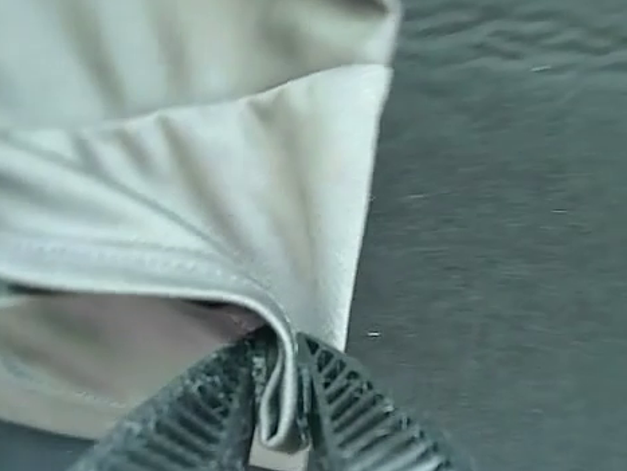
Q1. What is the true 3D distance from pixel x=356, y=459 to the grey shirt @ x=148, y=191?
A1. Pixel x=356, y=459 and the grey shirt @ x=148, y=191 are 107 mm apart.

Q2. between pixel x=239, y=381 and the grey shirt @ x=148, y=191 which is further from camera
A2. Of pixel x=239, y=381 and the grey shirt @ x=148, y=191, the more remote from the camera is the grey shirt @ x=148, y=191.

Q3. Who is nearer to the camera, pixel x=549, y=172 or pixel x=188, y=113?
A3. Between pixel x=549, y=172 and pixel x=188, y=113, the lens is nearest to pixel x=188, y=113.

